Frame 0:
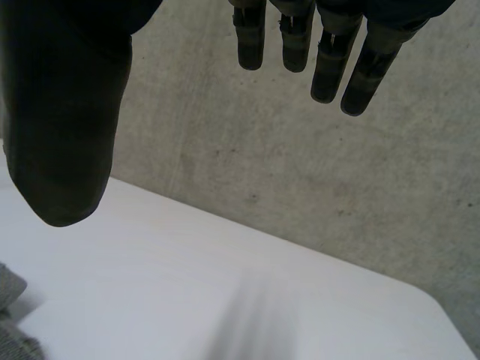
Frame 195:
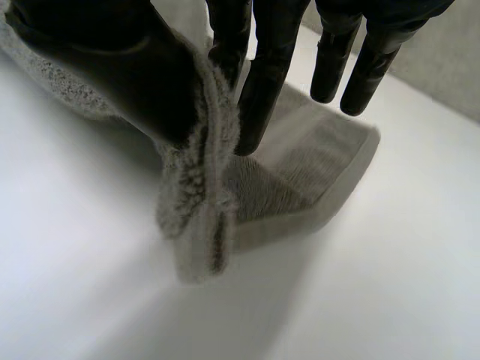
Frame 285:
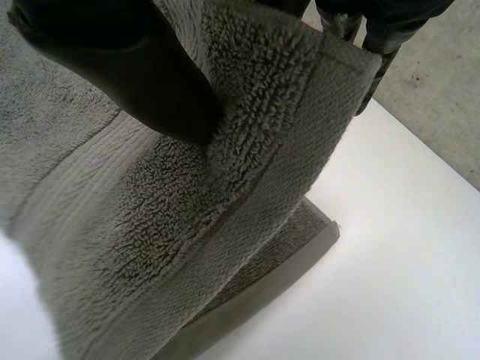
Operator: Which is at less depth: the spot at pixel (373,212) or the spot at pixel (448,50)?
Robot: the spot at pixel (373,212)
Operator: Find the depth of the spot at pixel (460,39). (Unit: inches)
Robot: 19.5 inches
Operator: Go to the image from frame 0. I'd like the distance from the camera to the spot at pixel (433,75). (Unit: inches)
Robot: 22.5 inches
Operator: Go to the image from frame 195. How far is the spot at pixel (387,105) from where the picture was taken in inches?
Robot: 20.8 inches
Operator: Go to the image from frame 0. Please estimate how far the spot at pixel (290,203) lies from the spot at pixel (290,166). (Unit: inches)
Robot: 3.5 inches
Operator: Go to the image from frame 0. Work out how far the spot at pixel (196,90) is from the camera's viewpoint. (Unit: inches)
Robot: 27.2 inches
